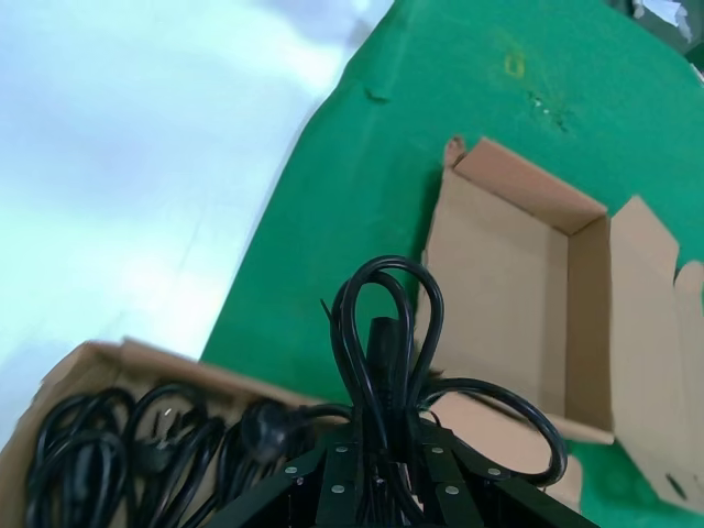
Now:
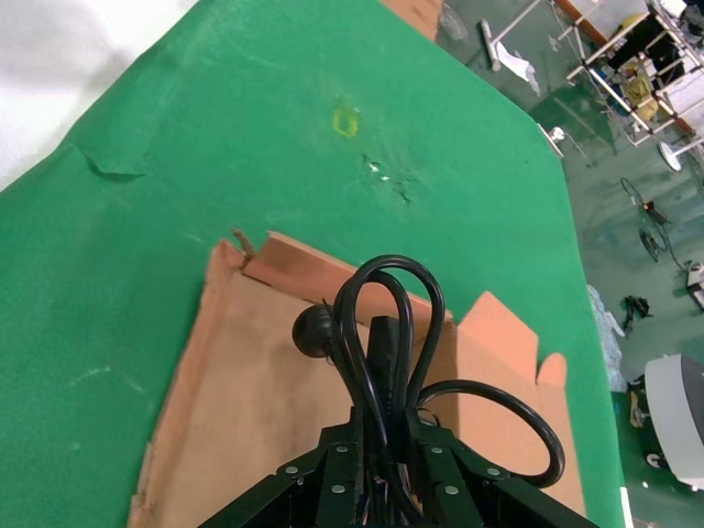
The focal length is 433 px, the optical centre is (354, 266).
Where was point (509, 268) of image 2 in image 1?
[653, 193]
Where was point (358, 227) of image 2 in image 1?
[526, 148]
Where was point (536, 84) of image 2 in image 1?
[687, 29]
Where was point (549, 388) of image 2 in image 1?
[685, 294]
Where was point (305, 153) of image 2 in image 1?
[486, 90]
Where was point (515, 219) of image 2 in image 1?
[660, 153]
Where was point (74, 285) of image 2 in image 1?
[361, 166]
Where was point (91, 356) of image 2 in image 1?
[373, 209]
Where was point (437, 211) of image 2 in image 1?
[589, 141]
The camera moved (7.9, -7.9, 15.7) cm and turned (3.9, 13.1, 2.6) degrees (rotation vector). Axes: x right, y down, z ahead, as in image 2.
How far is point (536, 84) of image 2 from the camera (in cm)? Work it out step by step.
Match in image 1: (687, 29)
Lens distortion: small
With the camera's turn undone = (687, 29) rotated by (-3.9, -13.1, -2.6) degrees = (535, 82)
Shift in y = 82 - 84 = -2 px, too small to triangulate
Depth by eye: about 319.5 cm
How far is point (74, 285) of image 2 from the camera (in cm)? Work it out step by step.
Match in image 1: (361, 166)
Lens distortion: small
With the camera's turn undone = (361, 166) rotated by (-3.9, -13.1, -2.6) degrees = (257, 197)
Shift in x = 257 - 74 = 183 px
Pixels from centre = 257 - 354 = -97 px
Depth = (focal length * move right - pixels from centre * move ahead) / shift = (433 * 7.9 - (-97) * 15.7) / 183 = (3420.7 - (-1522.9)) / 183 = 4943.6 / 183 = 27.0 cm
